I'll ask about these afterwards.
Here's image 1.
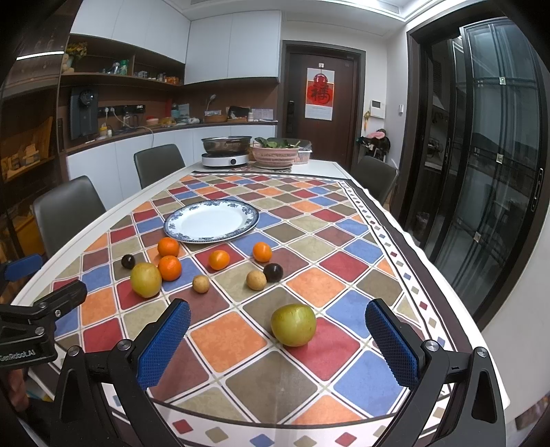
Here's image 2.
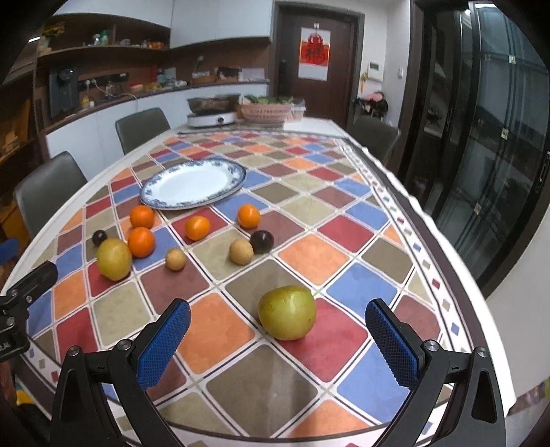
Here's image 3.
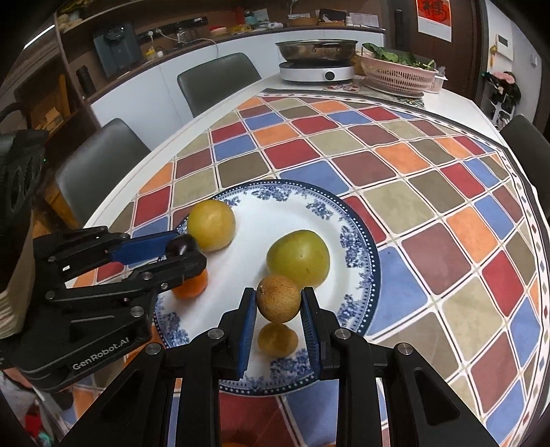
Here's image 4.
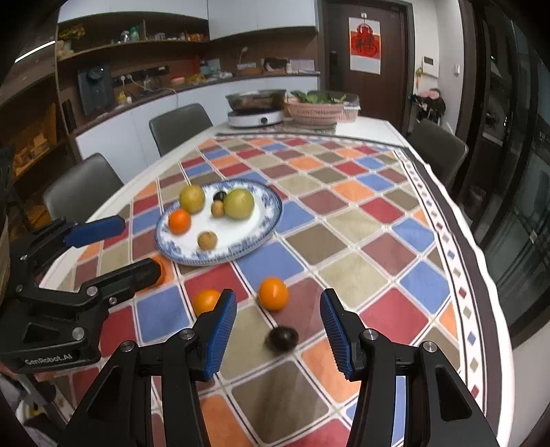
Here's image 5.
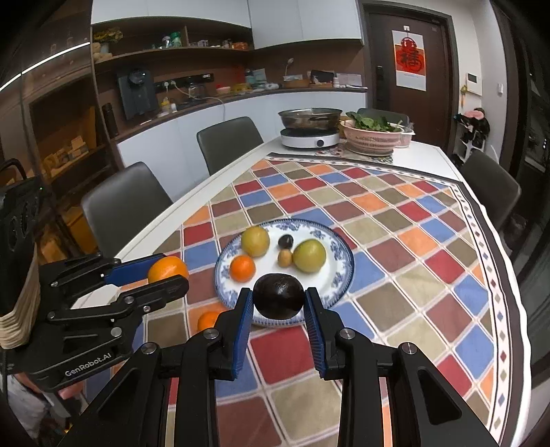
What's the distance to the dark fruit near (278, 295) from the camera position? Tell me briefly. Somewhere near 11.1 centimetres.
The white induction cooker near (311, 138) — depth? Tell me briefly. 71.7 centimetres.
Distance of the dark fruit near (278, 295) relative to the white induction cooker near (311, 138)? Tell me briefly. Roughly 73.5 centimetres in a straight line.
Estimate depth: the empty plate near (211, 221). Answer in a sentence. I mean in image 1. The camera is 46.5 centimetres from the empty plate near (211, 221).
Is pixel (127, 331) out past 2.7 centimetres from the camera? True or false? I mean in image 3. true
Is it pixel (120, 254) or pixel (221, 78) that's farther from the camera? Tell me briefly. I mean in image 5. Farther: pixel (221, 78)
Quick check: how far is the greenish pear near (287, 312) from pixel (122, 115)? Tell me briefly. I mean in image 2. Around 156.3 centimetres.
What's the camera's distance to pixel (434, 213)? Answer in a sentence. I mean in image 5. The camera is 39.6 centimetres from pixel (434, 213).
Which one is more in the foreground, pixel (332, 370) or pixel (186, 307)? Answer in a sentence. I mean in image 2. Pixel (186, 307) is closer.
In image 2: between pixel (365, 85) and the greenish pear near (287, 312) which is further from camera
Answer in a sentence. Pixel (365, 85) is further.
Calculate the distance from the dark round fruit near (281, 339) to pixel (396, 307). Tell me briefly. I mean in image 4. Approximately 13.9 centimetres.
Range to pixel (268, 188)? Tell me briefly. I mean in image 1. Maybe 70.1 centimetres.
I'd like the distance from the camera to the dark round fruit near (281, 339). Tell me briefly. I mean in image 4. Roughly 17.7 centimetres from the viewpoint.
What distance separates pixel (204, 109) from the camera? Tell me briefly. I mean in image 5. About 110.3 centimetres from the camera.
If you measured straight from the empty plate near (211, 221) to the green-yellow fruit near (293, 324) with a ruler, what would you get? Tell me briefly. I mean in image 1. Around 33.7 centimetres.
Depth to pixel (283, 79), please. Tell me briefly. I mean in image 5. About 176.7 centimetres.
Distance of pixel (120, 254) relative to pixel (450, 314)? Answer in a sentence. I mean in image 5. I'd say 66.4 centimetres.
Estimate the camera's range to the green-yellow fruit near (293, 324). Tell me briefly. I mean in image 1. Depth: 19.8 centimetres.
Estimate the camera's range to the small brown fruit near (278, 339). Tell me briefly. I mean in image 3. 13.4 centimetres from the camera.
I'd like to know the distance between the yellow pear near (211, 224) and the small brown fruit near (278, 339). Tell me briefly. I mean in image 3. Roughly 11.3 centimetres in a straight line.
